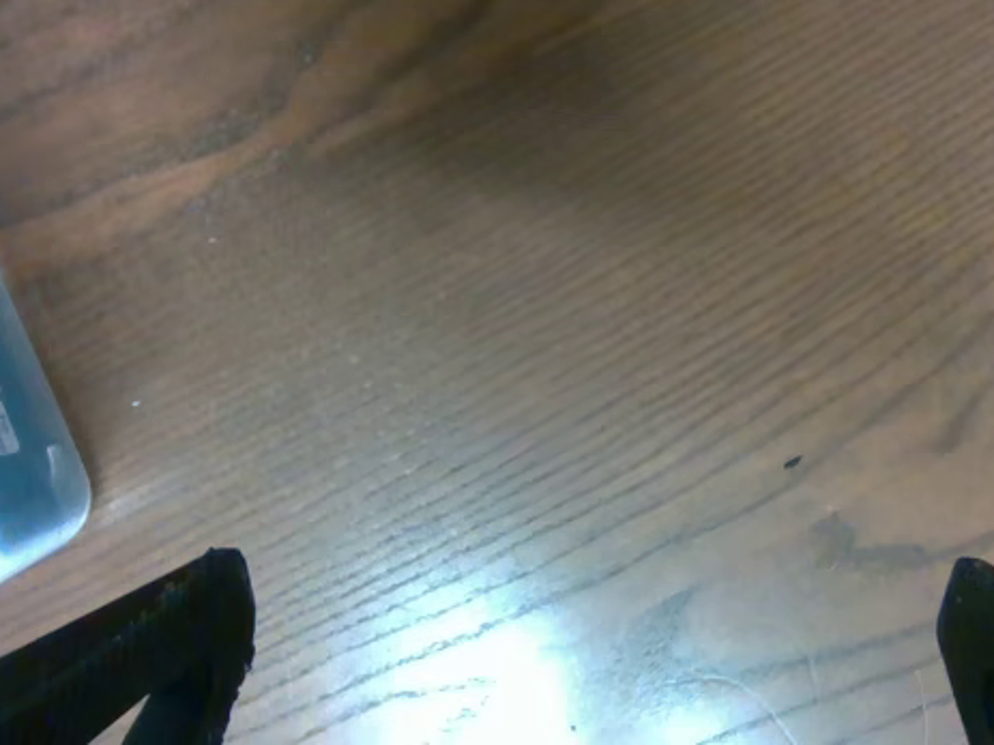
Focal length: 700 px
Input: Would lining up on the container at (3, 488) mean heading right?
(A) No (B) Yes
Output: (A)
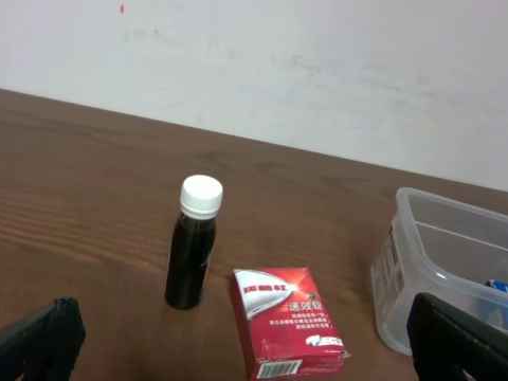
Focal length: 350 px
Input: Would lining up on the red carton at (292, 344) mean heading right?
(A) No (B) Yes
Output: (B)
